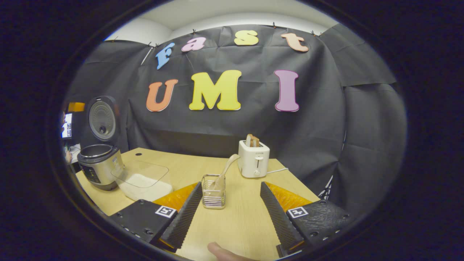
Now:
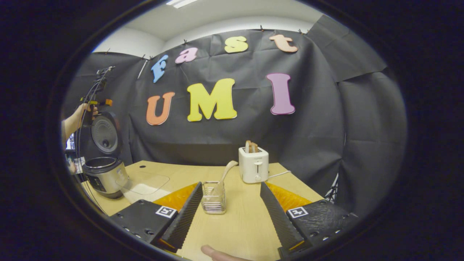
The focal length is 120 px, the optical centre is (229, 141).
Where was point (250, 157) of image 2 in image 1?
[251, 152]
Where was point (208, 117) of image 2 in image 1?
[210, 107]
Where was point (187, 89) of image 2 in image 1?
[192, 77]
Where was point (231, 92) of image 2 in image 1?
[236, 84]
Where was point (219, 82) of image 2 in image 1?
[225, 73]
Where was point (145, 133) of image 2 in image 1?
[143, 120]
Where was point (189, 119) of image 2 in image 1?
[191, 107]
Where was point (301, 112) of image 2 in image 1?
[304, 111]
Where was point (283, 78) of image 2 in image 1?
[291, 76]
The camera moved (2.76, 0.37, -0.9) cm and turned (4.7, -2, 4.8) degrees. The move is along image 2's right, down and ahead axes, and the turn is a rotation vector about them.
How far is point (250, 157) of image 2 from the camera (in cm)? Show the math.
Match in image 1: (251, 152)
Lens distortion: small
Corrected for the turn = (251, 152) rotated by (-4.7, 2, -4.8) degrees = (257, 160)
Disparity in x = 257 - 250 = 7 px, too small to triangulate
Estimated depth: about 48.7 cm
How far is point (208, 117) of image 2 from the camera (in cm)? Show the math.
Match in image 1: (210, 107)
Lens distortion: too large to triangulate
Estimated depth: about 74.3 cm
